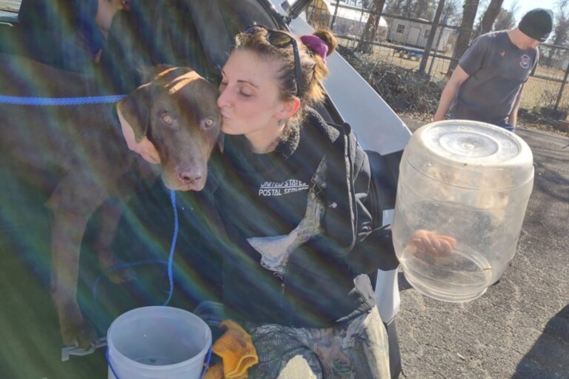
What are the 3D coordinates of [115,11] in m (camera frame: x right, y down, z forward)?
(-0.77, -0.81, 2.43)

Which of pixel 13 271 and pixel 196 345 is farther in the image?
pixel 13 271

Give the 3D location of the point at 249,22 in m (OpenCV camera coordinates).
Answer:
(-0.18, -0.86, 2.74)

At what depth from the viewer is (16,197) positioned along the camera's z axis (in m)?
2.47

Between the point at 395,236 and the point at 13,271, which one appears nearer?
the point at 395,236

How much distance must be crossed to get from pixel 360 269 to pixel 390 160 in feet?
2.05

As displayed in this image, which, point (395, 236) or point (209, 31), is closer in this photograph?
point (395, 236)

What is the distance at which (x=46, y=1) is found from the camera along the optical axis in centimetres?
243

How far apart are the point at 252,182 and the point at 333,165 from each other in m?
0.33

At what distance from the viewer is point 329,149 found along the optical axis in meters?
2.14

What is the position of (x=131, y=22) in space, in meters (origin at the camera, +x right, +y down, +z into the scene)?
(-0.69, -0.75, 2.40)

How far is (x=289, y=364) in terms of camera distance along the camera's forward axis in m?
2.02

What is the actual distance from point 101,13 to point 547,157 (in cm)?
886

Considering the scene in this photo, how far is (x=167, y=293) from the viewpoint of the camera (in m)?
2.53

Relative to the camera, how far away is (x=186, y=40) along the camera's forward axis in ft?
9.10

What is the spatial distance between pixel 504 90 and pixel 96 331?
3927mm

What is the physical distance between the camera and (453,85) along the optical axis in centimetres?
481

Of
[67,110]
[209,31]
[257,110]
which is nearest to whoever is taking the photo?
[257,110]

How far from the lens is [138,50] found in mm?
2287

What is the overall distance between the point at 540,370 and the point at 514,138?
2095 mm

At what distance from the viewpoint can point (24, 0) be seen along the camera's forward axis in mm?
2525

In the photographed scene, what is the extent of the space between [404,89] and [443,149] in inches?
411

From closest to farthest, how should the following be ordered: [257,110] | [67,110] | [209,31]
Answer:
[257,110] < [67,110] < [209,31]
